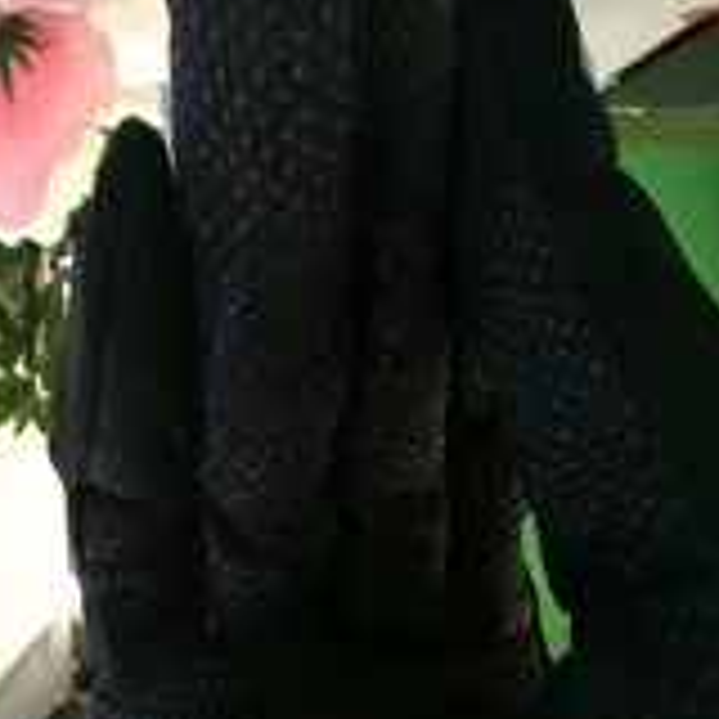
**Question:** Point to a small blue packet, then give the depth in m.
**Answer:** I'd need a view that shows the small blue packet, and this one doesn't.

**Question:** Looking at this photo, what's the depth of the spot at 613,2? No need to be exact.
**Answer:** The spot at 613,2 sits about 0.14 m away.

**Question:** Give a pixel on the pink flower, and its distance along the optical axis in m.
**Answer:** 20,110, 0.12 m

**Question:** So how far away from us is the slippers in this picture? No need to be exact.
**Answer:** I'd need a view that shows the slippers, and this one doesn't.

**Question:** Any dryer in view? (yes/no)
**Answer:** No.

